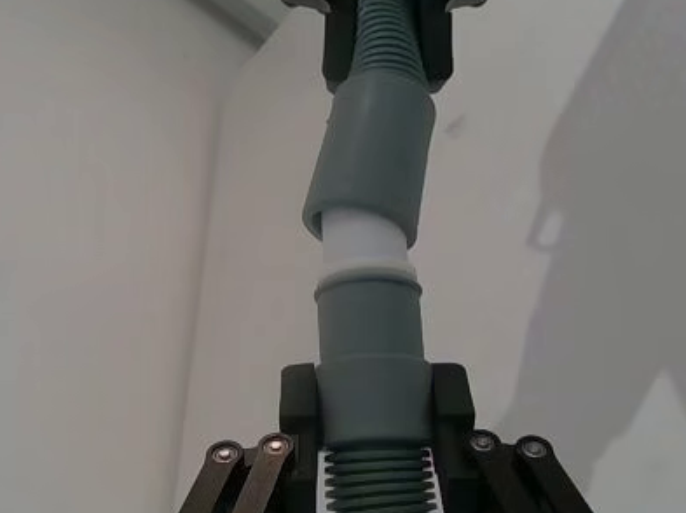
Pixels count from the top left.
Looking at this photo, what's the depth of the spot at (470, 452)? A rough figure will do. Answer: 0.14m
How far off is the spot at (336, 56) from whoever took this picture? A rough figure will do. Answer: 0.19m
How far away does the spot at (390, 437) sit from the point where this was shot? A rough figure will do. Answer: 0.15m
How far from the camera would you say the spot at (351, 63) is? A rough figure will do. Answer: 0.18m
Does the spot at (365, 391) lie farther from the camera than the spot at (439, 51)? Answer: nope
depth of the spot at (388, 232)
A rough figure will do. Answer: 0.16m
